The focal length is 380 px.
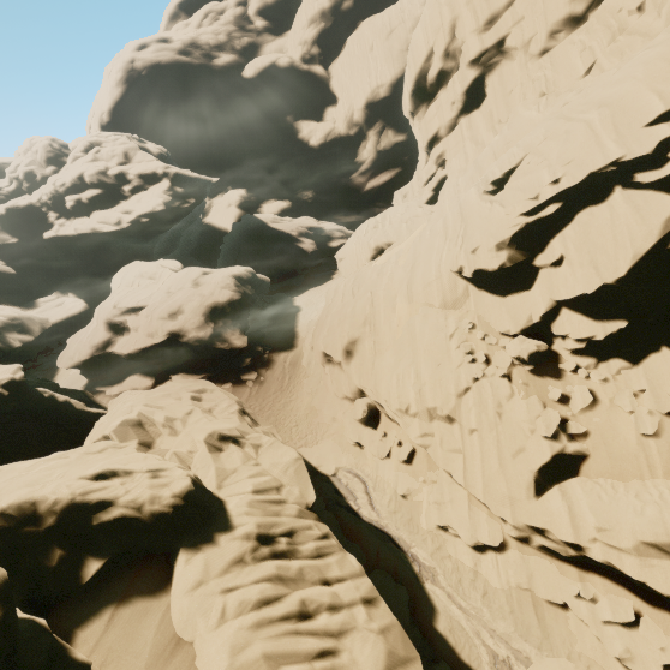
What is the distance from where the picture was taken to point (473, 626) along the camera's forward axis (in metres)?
13.0

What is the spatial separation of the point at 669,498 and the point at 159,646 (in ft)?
45.6

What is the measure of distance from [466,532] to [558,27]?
28.8 m

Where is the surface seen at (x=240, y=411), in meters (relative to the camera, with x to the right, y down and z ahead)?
(-4.72, 3.75, 19.11)

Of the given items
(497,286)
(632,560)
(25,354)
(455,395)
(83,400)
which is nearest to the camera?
(632,560)

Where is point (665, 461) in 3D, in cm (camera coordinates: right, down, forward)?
(1015, 386, 1234)

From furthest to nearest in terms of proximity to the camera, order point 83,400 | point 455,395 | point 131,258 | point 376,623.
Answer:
point 131,258
point 83,400
point 455,395
point 376,623

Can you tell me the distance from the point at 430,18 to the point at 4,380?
38584 mm

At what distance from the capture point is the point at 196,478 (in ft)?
40.6

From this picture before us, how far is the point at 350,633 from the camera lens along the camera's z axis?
10.1 meters

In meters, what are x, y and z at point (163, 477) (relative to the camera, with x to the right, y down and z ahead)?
(-5.23, 4.31, 11.73)

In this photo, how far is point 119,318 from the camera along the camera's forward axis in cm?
3099

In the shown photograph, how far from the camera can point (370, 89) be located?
7103 cm

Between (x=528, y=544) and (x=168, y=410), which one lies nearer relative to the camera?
(x=528, y=544)

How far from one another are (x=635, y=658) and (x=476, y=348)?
10612 millimetres

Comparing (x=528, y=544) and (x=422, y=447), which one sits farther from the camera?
(x=422, y=447)

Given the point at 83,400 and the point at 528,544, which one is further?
the point at 83,400

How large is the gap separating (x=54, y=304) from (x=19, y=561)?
46.5 meters

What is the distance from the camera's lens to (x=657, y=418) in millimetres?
12841

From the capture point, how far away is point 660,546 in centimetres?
1098

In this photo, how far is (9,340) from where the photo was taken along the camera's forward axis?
36.6 metres

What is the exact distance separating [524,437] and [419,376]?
4.87m

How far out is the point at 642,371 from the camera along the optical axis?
45.3 feet
